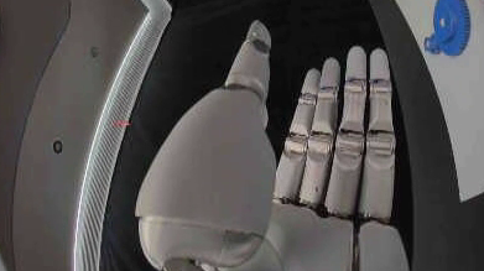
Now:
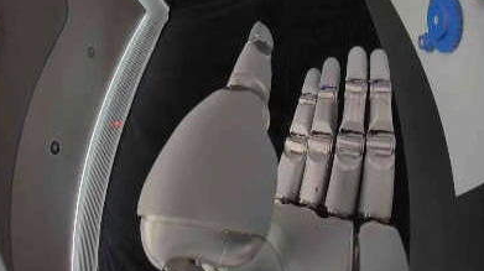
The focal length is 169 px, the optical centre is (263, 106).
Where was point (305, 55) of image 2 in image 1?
[304, 54]
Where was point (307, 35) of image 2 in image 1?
[310, 35]
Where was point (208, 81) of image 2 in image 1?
[209, 80]
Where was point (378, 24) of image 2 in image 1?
[382, 24]
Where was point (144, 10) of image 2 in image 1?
[147, 10]
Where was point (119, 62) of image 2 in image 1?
[121, 62]
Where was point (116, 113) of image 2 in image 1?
[119, 113]
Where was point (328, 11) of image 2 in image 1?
[331, 11]
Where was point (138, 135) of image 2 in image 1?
[140, 135]
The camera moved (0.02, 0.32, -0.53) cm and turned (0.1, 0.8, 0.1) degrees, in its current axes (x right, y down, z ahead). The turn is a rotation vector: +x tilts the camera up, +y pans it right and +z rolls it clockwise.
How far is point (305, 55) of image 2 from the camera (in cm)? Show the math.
Same point in image 1: (304, 54)
Lens distortion: too large to triangulate
Estimated depth: about 73.8 cm
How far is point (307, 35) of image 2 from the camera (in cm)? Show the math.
Same point in image 1: (310, 35)
Lens distortion: too large to triangulate
Estimated depth: about 76.1 cm
